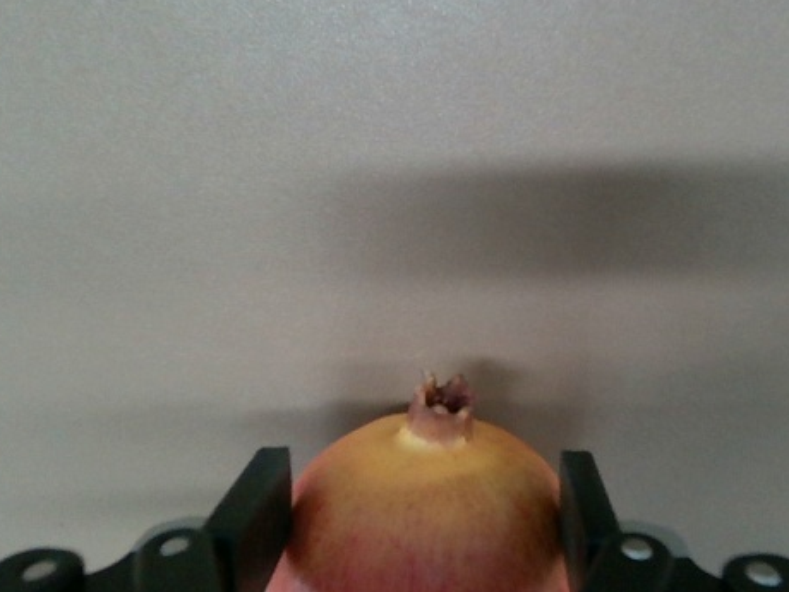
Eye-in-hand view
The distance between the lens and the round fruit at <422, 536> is 0.138 meters.
